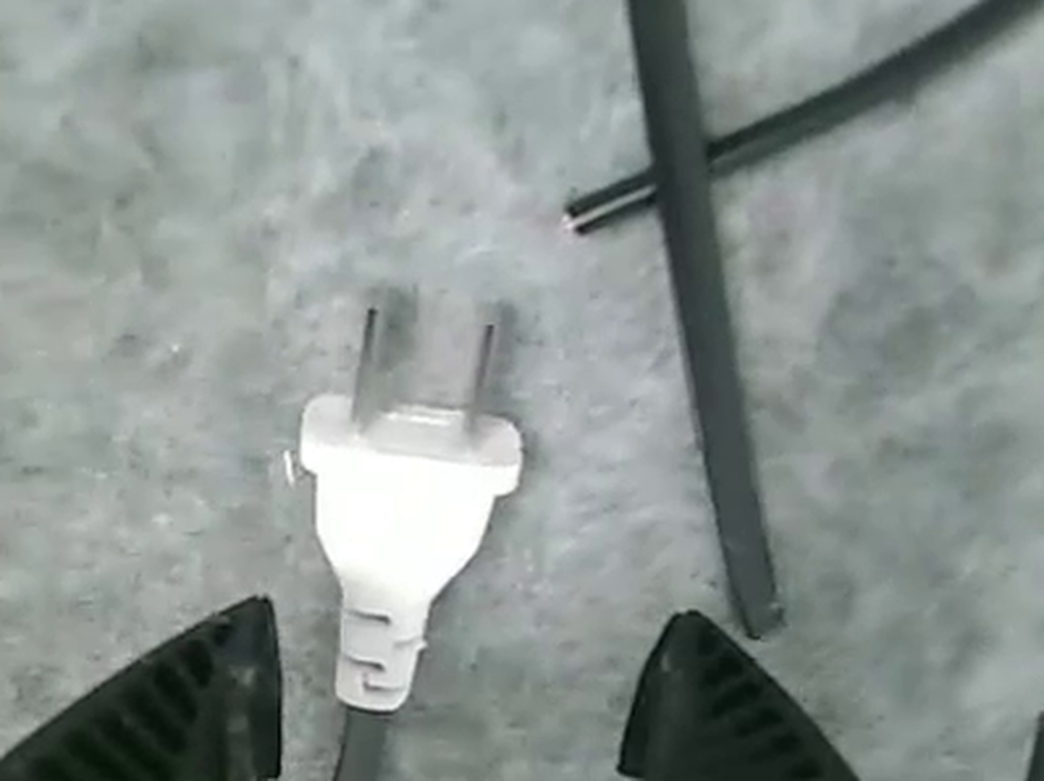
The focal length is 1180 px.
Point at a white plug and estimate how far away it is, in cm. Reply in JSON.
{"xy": [413, 478], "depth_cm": 13.6}
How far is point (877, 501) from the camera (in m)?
0.143
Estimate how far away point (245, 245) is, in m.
0.129
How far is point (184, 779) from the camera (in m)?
0.103
